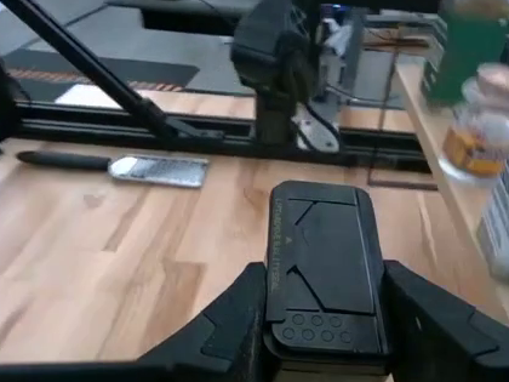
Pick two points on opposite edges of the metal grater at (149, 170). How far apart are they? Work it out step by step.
Real size ≈ 11.6 cm
Endpoints: (109, 168), (205, 173)
Size in pixels = sqrt((205 - 109)^2 + (173 - 168)^2) = 96 px
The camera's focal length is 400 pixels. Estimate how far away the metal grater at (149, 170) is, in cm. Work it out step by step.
Depth = focal length * real size / size in pixels = 400 * 11.6 / 96 = 48.3 cm
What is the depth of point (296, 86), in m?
0.457
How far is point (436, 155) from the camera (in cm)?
26.1
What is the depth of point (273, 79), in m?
0.440
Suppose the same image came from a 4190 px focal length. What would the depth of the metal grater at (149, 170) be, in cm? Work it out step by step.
Depth = focal length * real size / size in pixels = 4190 * 11.6 / 96 = 506.3 cm
